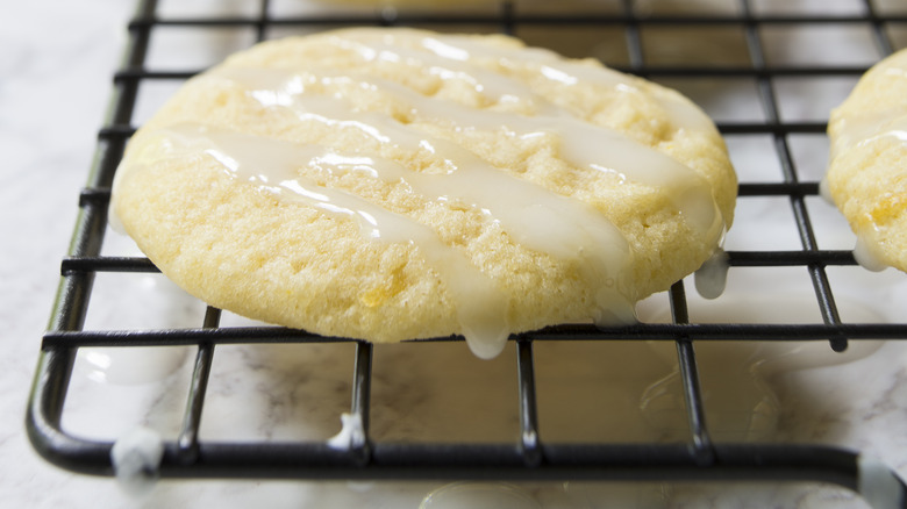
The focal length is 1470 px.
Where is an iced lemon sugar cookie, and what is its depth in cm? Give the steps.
Position in the image: (423, 186)
Edge pixels: (116, 181), (735, 191)
Span in the image = sqrt((735 - 116)**2 + (191 - 181)**2) = 619 px
Physical span ~ 7.0 cm
Depth = focal length * physical span / span in the image = 1470 * 7.0 / 619 = 16.6 cm
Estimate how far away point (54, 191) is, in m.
0.201
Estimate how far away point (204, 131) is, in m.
0.175
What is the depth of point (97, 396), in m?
0.170
